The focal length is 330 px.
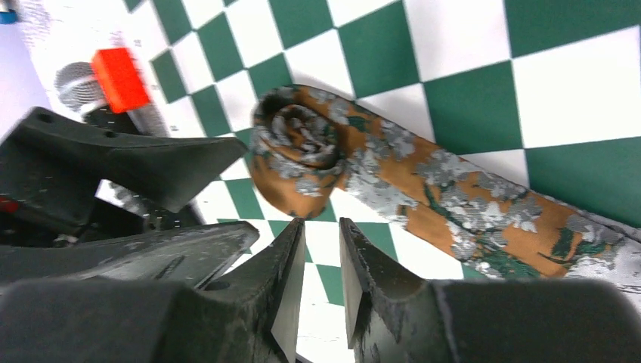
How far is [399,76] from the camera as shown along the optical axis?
0.511 feet

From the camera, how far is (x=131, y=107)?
0.953ft

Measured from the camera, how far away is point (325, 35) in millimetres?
170

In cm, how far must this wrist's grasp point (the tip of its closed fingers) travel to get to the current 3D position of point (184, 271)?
7.1

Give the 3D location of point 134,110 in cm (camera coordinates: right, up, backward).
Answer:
(-18.8, 7.4, -32.4)

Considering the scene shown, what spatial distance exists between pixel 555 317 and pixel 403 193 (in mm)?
141

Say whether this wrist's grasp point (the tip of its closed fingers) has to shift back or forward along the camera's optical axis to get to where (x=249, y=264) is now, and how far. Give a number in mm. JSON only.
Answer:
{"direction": "back", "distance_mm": 56}

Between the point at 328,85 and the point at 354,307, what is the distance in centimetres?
12.9

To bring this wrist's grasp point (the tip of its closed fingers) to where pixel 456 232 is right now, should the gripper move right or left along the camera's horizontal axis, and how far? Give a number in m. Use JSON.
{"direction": "right", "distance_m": 0.067}

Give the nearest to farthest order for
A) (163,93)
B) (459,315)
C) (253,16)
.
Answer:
1. (459,315)
2. (253,16)
3. (163,93)

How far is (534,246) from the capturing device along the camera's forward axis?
0.135 m

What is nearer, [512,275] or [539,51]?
[539,51]

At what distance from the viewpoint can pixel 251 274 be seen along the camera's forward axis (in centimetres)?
8.4

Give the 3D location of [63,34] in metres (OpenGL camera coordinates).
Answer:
(-0.284, 0.165, -0.353)

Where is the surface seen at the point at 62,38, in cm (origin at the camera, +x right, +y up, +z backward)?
(-28.9, 16.3, -35.8)

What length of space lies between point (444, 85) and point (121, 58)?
0.277 metres

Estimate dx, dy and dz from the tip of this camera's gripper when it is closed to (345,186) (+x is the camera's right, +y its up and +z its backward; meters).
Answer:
(0.014, 0.018, -0.046)

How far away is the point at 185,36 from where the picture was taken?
234 millimetres

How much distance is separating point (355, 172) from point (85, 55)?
1.115 ft

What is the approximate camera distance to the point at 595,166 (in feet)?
0.411

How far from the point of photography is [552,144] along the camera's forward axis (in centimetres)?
13.1

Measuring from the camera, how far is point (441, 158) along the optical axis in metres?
0.147

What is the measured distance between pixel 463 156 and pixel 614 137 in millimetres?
54

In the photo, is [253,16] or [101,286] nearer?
[101,286]

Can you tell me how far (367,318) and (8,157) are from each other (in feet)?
0.673

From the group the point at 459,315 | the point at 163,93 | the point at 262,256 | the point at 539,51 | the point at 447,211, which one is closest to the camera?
the point at 459,315

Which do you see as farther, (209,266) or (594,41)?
(209,266)
